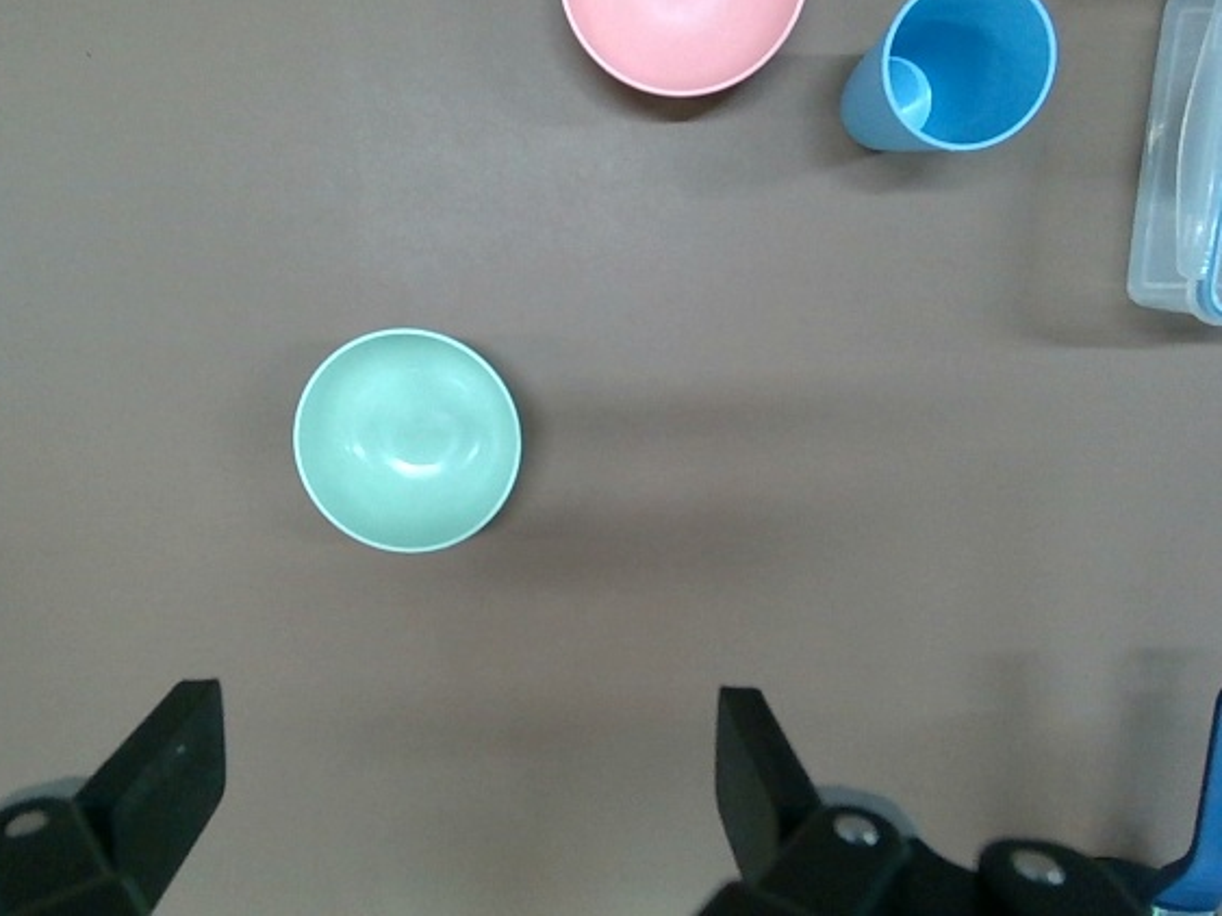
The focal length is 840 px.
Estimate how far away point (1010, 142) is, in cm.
50.9
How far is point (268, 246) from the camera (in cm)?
53.4
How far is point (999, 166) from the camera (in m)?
0.51
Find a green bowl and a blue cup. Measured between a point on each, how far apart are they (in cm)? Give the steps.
Green bowl: pixel (404, 437), depth ≈ 54.4 cm
Blue cup: pixel (958, 74), depth ≈ 47.0 cm
Gap across the image ≈ 38.4 cm
Depth gap = 54.4 - 47.0 = 7.4 cm
Total distance = √(gap across the image² + depth gap²) = √(38.4² + 7.4²) = 39.1 cm
